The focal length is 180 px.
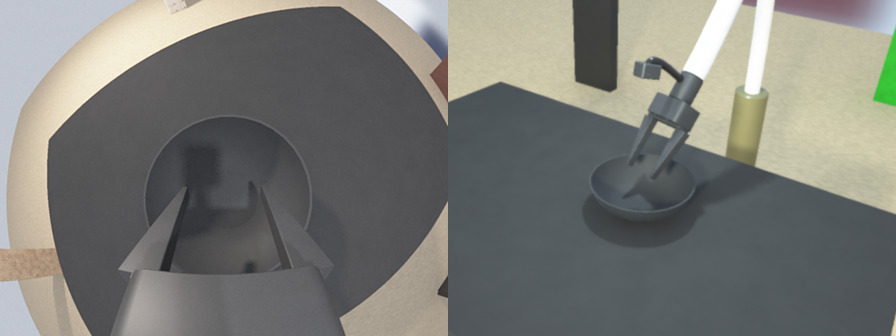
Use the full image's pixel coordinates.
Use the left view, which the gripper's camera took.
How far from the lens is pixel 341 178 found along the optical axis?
20.4 centimetres

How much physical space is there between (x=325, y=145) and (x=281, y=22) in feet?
1.054

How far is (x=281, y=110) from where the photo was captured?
241mm

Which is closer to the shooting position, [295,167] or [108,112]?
[295,167]

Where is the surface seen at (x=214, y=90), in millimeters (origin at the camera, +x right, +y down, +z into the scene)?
(-15, -126, 267)

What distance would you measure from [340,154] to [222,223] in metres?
0.190

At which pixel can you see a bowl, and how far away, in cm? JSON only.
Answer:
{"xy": [227, 193], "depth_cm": 22.0}

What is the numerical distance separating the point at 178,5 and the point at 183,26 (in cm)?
53.5

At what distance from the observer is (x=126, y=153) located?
265 mm

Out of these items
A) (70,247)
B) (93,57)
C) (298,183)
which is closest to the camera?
(298,183)

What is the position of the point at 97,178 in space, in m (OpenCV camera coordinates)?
(-0.233, 0.020, 0.264)

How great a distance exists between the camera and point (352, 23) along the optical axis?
28.0cm

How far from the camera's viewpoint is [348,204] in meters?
0.194

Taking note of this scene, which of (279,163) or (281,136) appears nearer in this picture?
(281,136)

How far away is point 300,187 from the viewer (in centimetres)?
17.5

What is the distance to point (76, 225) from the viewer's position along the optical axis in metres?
0.250

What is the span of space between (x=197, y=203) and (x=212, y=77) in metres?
0.209

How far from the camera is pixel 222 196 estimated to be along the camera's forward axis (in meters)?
0.220
